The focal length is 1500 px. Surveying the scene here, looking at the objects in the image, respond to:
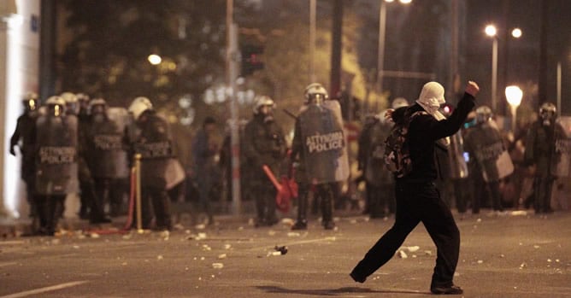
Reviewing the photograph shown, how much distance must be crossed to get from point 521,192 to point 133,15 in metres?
17.6

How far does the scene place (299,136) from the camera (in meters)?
22.8

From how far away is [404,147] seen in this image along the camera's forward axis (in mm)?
11953

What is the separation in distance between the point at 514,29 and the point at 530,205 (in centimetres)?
2982

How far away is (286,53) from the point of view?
68.2m

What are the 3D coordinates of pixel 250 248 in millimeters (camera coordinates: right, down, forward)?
(-417, 1175, 17688)

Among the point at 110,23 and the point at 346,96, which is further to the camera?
the point at 110,23

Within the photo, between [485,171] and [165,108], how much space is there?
2360 centimetres

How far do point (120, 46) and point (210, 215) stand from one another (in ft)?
66.9

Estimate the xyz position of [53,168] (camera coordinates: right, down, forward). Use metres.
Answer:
(-3.49, 0.30, 22.61)

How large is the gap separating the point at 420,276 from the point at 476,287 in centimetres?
110

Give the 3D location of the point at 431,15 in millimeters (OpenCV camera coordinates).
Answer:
(7445, -6811, 76875)

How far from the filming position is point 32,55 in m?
29.2

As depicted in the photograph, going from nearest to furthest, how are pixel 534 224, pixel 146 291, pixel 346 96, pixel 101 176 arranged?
pixel 146 291 < pixel 534 224 < pixel 101 176 < pixel 346 96

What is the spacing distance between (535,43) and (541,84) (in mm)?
36904

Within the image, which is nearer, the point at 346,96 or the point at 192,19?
the point at 346,96

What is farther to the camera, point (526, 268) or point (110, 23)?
point (110, 23)

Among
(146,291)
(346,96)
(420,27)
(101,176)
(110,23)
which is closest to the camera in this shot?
(146,291)

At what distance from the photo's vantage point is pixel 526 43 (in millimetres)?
76125

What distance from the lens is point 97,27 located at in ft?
144

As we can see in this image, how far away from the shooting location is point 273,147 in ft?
80.4

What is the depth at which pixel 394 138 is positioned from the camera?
12.0 meters

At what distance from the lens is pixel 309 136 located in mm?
22672
